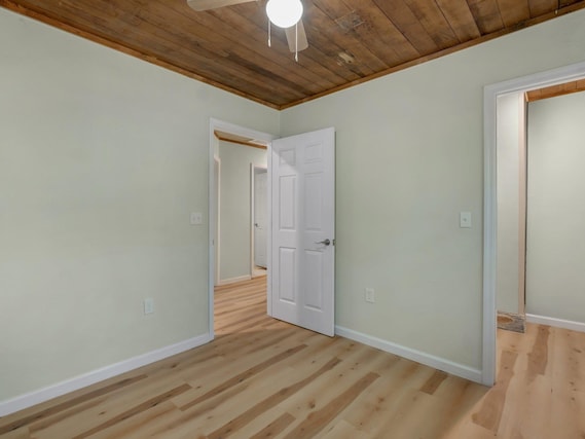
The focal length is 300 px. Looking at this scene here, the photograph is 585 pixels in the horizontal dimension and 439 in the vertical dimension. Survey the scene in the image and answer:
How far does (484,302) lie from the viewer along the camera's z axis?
2.19 metres

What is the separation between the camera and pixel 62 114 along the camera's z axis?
79.1 inches

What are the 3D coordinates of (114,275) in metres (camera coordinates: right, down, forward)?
(-1.37, 0.43, 2.27)

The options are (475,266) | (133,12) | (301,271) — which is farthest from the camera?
(301,271)

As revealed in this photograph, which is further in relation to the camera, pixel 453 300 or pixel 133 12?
pixel 453 300

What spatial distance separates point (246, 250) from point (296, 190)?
2.74m

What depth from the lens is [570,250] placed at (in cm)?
319

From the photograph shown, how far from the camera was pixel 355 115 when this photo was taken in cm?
290

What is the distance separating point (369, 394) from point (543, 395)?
1.15 metres

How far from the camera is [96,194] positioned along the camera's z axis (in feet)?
7.09

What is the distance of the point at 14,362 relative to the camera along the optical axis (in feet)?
6.06

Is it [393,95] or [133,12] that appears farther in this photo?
[393,95]

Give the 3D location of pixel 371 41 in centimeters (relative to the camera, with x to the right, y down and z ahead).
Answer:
(58, -131, 221)

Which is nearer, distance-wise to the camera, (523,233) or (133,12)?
(133,12)

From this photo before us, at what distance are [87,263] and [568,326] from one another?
4.55 m

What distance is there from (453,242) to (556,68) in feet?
4.22

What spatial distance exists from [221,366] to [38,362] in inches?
48.2

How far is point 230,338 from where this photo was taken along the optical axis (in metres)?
2.95

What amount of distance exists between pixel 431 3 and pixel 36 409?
3524mm

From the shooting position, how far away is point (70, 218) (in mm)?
2046

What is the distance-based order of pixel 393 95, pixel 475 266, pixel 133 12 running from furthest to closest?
pixel 393 95
pixel 475 266
pixel 133 12

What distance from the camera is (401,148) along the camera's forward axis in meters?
2.61

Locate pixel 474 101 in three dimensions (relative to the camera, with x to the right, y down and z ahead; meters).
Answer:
(1.35, -0.88, 2.24)
